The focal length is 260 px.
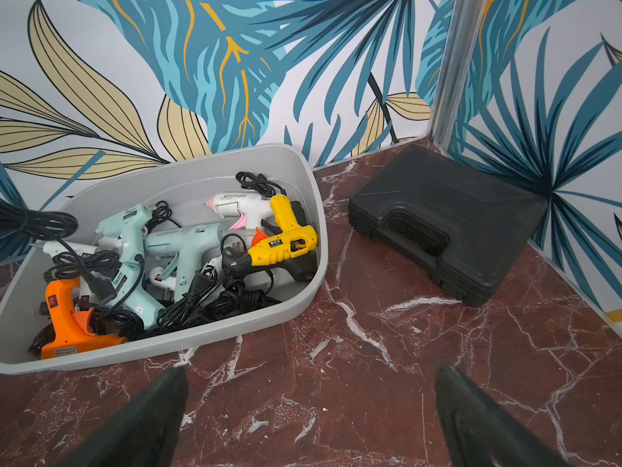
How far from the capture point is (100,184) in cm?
49.7

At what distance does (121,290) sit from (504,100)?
685mm

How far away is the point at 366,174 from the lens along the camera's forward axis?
556mm

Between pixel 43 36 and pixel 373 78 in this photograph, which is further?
pixel 373 78

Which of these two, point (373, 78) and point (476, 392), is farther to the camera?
point (373, 78)

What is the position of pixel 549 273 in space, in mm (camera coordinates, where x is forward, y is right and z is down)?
(384, 347, 54)

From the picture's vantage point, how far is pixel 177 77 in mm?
427

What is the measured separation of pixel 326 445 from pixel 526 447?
0.303 metres

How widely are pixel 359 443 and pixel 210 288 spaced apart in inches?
10.01

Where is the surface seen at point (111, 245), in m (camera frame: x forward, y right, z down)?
(0.483, -0.370, 0.021)

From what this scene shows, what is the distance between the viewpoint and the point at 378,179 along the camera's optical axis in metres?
0.448

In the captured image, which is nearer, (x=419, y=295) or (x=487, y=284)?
(x=487, y=284)

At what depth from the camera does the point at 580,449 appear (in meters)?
0.276

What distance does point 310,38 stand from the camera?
43.9 centimetres

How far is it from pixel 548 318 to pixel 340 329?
0.900 feet

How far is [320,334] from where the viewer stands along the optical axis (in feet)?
1.231

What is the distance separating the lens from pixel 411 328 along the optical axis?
36.5 centimetres

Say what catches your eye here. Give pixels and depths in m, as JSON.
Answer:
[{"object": "storage box", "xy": [200, 164], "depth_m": 0.509}]
